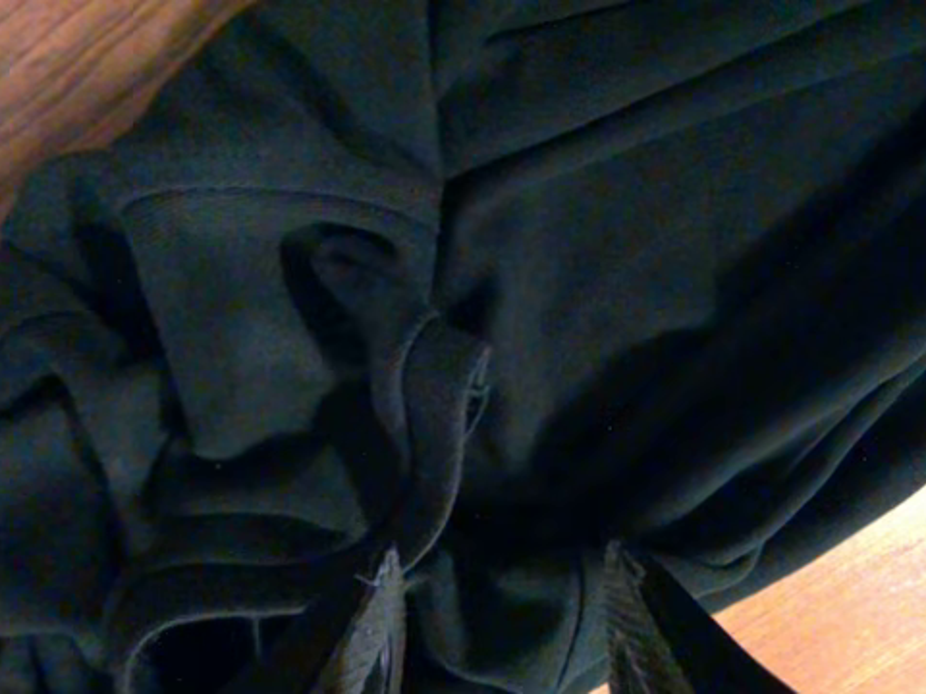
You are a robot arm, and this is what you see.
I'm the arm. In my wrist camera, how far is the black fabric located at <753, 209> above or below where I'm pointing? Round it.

3 centimeters up

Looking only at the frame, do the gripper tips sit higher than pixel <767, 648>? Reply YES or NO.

YES

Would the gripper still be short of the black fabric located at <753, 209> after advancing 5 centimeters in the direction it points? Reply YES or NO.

YES

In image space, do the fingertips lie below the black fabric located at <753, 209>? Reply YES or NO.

YES

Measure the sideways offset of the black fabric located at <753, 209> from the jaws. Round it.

7 centimeters to the right

